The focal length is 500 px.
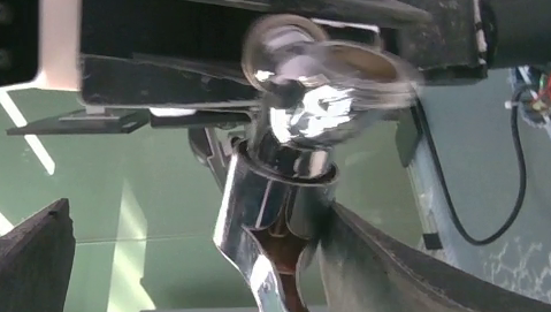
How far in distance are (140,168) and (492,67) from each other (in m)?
1.221

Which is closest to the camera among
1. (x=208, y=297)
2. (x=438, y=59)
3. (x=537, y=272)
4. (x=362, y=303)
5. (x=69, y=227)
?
(x=362, y=303)

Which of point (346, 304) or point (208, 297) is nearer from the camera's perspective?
point (346, 304)

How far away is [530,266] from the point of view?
1.811ft

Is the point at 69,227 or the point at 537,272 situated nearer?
the point at 69,227

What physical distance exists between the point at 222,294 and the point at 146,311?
34.6cm

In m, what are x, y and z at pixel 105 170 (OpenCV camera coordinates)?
(-0.536, 0.047, 1.502)

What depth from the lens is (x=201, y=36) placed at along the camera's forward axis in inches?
7.93

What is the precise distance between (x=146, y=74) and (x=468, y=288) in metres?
0.139

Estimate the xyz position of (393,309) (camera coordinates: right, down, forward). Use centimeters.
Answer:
(2.1, 2.8, 9.4)

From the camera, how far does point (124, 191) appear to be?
1.592 meters

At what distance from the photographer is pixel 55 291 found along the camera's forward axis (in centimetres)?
11.8

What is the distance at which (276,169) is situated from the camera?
130 mm

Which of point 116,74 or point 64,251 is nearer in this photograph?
point 64,251

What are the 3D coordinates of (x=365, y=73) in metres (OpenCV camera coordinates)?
(0.021, -0.020, 0.123)

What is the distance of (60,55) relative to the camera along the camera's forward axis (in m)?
0.200

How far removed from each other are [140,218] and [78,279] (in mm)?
591

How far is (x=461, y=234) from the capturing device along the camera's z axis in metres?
0.737

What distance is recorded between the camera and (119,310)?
91.50 inches

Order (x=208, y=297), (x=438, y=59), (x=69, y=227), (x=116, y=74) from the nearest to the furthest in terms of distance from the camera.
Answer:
(x=69, y=227), (x=116, y=74), (x=438, y=59), (x=208, y=297)

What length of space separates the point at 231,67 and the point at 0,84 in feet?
0.309

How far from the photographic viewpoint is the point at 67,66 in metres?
0.202

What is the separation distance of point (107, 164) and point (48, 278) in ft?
4.734
